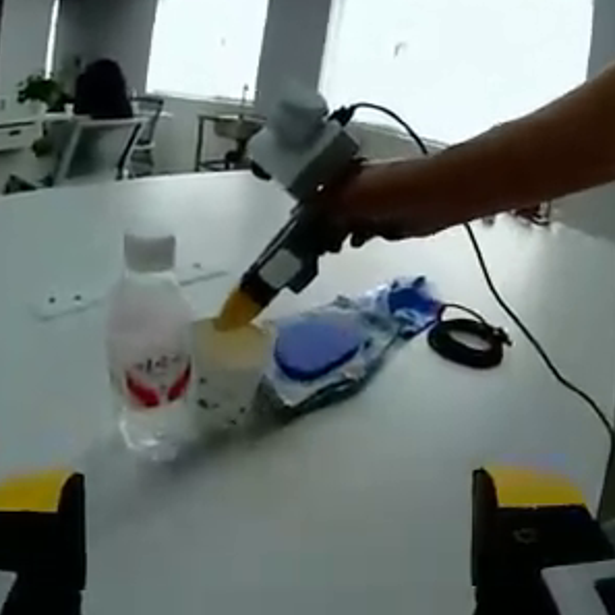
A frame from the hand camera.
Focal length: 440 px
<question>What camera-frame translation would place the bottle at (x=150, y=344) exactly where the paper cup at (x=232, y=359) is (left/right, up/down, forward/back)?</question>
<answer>46 mm right; 18 mm down; 60 mm forward</answer>
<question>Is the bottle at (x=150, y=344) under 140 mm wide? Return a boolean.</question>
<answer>true</answer>
